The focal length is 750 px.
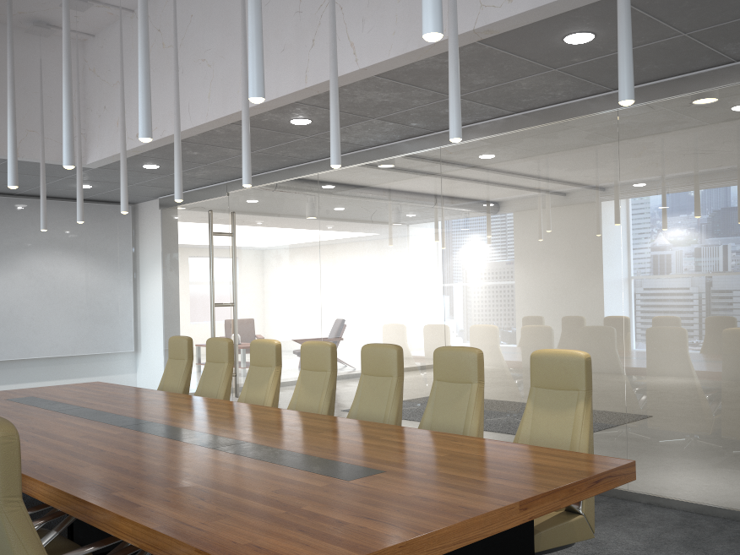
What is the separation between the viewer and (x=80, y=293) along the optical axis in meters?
12.1

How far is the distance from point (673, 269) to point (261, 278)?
224 inches

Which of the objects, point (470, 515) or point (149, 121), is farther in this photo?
point (149, 121)

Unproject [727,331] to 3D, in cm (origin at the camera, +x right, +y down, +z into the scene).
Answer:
(276, 42, 580)

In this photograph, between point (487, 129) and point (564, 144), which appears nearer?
point (564, 144)

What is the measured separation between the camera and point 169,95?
25.2ft

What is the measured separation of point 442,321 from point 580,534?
11.9 feet

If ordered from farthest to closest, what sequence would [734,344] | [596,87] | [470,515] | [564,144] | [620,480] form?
[564,144], [596,87], [734,344], [620,480], [470,515]

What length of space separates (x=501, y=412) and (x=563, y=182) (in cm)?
229

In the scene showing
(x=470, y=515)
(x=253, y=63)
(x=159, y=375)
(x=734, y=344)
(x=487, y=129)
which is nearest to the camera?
(x=470, y=515)

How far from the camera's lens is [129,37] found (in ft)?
27.3

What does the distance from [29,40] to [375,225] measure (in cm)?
457

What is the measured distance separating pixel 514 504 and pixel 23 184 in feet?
31.3

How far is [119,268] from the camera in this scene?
41.1 feet

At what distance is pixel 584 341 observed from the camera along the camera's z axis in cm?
668

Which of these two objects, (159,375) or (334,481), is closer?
(334,481)

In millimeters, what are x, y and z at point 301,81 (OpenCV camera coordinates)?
(-562, -1599, 6137)

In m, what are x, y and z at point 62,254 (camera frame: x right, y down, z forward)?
(-4.89, -0.36, 11.87)

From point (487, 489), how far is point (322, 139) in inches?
214

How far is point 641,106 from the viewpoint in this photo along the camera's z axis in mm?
6318

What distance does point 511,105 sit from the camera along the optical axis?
6.85m

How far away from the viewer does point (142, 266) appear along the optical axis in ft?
41.8

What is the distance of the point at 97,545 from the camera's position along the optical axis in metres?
3.25
